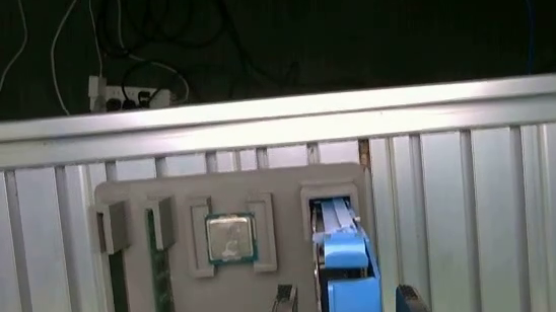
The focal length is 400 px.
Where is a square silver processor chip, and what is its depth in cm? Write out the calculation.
Position in the image: (230, 238)
Opposite edges: (228, 214), (233, 262)
Size in pixels = √((233 − 228)² + (262 − 214)²) = 48 px
True size ≈ 3.6 cm
Depth = focal length × true size ÷ size in pixels = 400 × 3.6 ÷ 48 = 30.0 cm
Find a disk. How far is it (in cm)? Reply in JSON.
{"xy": [350, 305], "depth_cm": 15.6}
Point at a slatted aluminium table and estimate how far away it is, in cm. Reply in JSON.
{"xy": [507, 204], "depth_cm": 31.7}
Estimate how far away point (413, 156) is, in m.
0.316
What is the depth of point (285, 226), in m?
0.306
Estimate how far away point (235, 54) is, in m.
1.136
